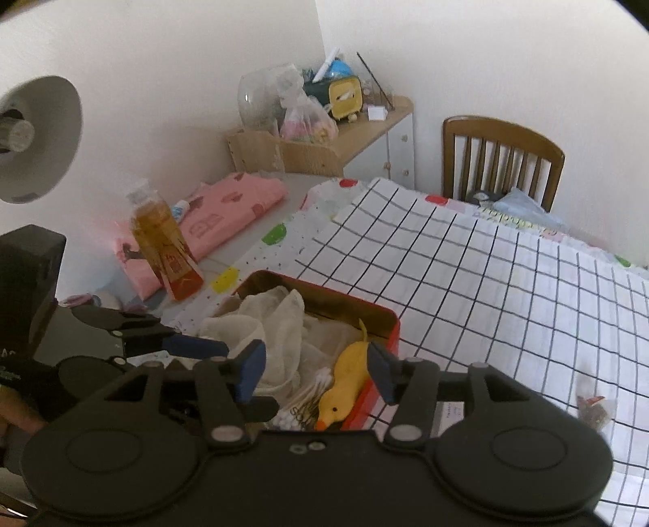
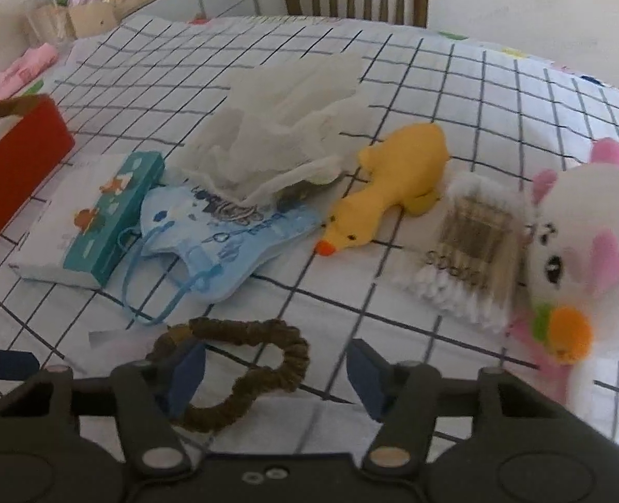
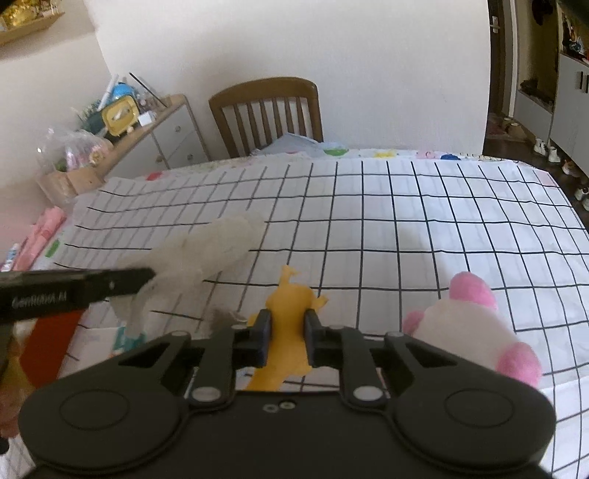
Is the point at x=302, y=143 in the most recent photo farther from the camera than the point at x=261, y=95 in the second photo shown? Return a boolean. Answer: true
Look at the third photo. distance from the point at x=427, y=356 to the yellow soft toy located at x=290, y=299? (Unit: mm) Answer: about 84mm
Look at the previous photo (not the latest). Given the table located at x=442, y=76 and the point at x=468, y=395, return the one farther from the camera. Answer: the table located at x=442, y=76
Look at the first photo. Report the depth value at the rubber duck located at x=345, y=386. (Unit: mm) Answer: about 233mm
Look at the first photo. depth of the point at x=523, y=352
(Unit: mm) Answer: about 275mm
